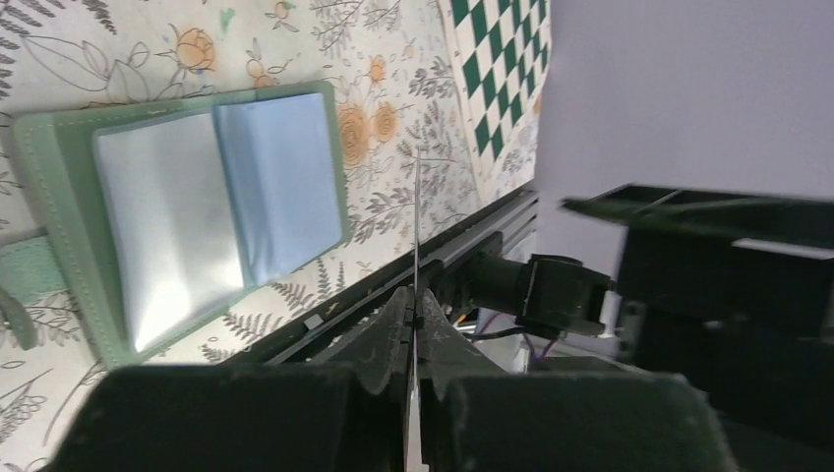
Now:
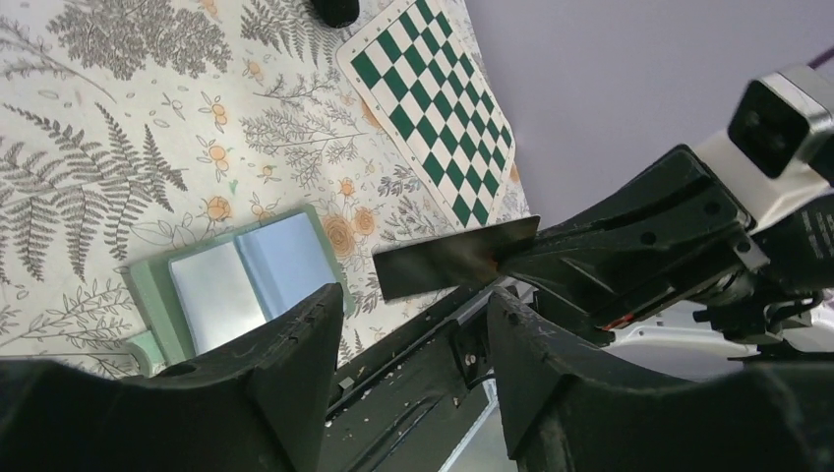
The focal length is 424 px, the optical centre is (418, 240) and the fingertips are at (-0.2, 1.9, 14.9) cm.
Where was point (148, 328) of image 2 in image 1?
[40, 233]
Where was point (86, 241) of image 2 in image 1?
out of view
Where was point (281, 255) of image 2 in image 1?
[279, 152]
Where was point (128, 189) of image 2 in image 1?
out of view
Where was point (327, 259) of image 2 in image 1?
[333, 167]
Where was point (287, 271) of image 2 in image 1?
[284, 179]
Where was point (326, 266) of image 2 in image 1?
[330, 177]
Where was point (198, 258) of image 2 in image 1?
[148, 133]
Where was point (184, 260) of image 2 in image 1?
[123, 133]
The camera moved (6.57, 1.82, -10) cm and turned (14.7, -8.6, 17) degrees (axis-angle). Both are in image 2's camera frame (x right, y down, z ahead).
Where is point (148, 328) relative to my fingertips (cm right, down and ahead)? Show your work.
In image 1: (40, 233)
Lens distortion: small
Without the rotation = (40, 233) rotated by (-14.7, 8.6, -17) degrees = (152, 435)
Parallax in y = 435 − 328 = 107 px
Pixels from centre = 435 − 240 = 195 px
Depth = (focal length × move down − pixels from centre × move ahead) ÷ parallax = (424 × 1.82 − 195 × (-10)) ÷ 107 = (771.68 − (-1950)) ÷ 107 = 2721.68 ÷ 107 = 25.4 cm
Right of the camera ≈ -16.4 cm
Down from the camera ≈ 5.4 cm
Offset = (right, down, depth) − fingertips = (-16.4, 5.4, 25.4) − (-0.2, 1.9, 14.9) = (-16.2, 3.5, 10.5) cm
Would closing now pinch that exact spot? no
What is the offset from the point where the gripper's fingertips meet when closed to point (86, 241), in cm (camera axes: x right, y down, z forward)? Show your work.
In image 1: out of view, so can't triangulate
Estimated depth ≈ 24.1 cm
Right of the camera ≈ -19.2 cm
Down from the camera ≈ 0.0 cm
Offset = (right, down, depth) − fingertips = (-19.2, 0.0, 24.1) − (-0.2, 1.9, 14.9) = (-19.0, -1.9, 9.2) cm
Would closing now pinch that exact spot? no
